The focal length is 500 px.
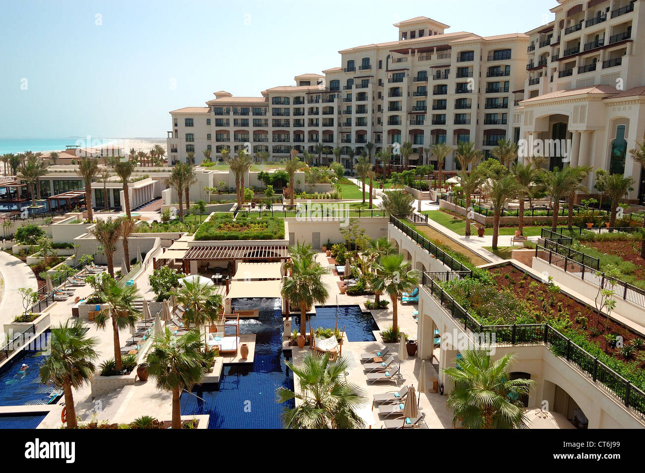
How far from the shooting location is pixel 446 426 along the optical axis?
52.4 ft

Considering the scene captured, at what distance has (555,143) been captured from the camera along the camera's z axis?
2040 inches

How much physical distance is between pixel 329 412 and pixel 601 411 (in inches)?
267

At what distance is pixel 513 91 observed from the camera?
74938mm

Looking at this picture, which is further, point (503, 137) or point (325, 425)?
point (503, 137)

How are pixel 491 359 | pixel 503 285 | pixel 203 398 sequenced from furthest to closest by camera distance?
pixel 503 285 → pixel 203 398 → pixel 491 359

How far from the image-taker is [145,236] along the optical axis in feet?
137

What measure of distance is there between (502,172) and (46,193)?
193 ft

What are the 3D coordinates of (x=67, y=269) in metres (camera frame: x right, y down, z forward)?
(-17.48, 2.30, 34.25)

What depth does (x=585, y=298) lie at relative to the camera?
766 inches

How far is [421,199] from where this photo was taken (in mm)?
55000

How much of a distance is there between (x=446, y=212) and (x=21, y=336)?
33372 mm

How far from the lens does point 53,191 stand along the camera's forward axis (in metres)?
66.6

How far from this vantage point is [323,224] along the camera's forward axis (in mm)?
42781

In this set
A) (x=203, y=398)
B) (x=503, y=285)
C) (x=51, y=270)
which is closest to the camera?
(x=203, y=398)

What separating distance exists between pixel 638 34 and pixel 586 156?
36.1ft

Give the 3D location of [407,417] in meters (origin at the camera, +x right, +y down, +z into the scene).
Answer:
(2.67, 5.66, 15.64)

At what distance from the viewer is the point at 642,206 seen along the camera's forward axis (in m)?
38.4

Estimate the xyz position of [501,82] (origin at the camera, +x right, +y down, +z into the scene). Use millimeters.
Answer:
(27336, -23621, 76312)

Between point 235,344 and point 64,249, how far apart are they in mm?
27417

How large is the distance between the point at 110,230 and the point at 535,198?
33.2 metres

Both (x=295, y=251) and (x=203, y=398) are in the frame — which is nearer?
(x=203, y=398)

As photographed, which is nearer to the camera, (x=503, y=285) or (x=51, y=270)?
(x=503, y=285)
